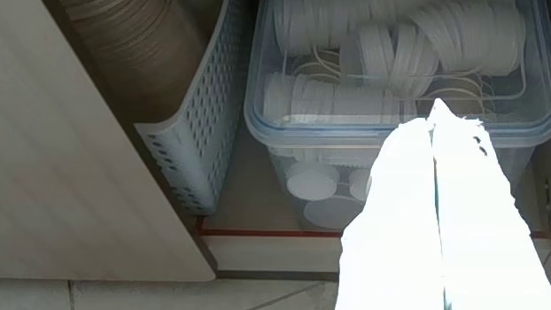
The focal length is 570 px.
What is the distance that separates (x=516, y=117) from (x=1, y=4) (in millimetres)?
408

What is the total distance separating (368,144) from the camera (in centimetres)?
53.2

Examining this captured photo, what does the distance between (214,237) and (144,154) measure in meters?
0.206

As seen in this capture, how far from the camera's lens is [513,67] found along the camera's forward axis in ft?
1.976

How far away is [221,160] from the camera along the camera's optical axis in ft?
2.486

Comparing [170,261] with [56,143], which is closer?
[56,143]

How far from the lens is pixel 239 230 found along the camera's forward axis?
2.313 feet

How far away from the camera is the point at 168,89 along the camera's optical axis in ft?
2.130

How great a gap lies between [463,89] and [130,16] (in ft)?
1.139

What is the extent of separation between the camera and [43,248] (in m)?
0.709

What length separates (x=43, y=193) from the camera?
591 mm

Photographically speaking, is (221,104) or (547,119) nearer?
(547,119)

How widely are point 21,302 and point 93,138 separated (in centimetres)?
44.2

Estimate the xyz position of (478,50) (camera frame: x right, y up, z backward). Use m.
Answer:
(0.222, 0.115, -0.595)

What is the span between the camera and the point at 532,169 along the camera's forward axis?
665 mm

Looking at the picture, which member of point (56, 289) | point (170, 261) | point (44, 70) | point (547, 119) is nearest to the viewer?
point (44, 70)

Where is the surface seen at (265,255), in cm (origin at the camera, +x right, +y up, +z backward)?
(-1.0, -12.6, -72.3)
